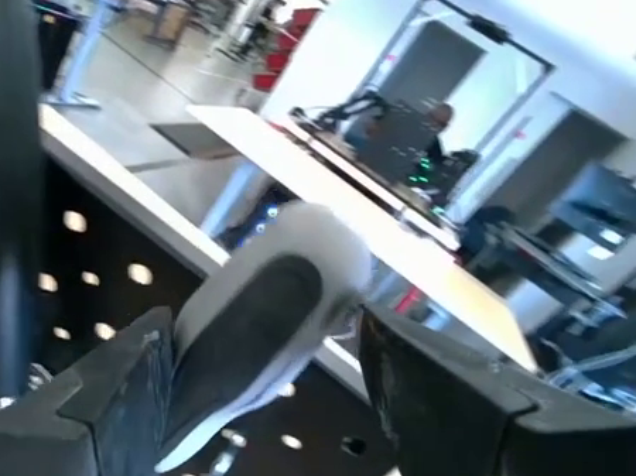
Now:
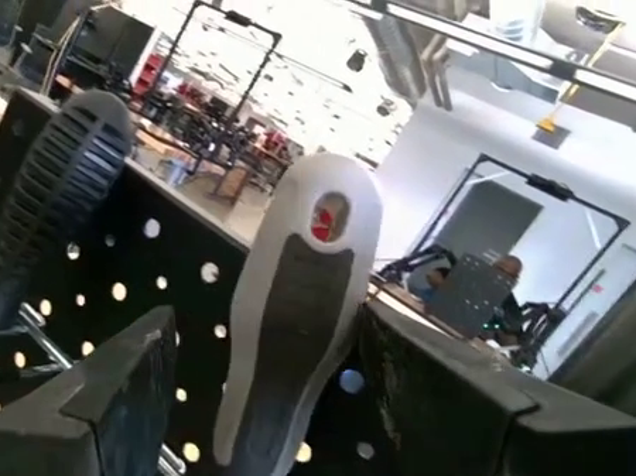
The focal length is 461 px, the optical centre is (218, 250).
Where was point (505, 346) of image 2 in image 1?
[425, 190]
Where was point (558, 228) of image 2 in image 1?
[492, 73]
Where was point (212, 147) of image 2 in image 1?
out of view
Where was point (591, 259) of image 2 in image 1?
[512, 104]
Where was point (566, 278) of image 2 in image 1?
[486, 124]
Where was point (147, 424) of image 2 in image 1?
on the gripper
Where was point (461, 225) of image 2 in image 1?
[402, 69]
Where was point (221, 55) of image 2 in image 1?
out of view
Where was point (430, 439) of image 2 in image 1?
on the gripper
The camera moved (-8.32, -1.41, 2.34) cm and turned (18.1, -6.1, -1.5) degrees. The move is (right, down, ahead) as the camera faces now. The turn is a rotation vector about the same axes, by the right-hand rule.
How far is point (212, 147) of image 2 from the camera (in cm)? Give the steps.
Match in image 1: out of view, so can't triangulate
Depth by eye ≈ 334.8 cm
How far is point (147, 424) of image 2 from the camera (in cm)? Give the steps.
Match in image 1: it moves with the camera, so can't triangulate
Depth by eye ≈ 8.5 cm
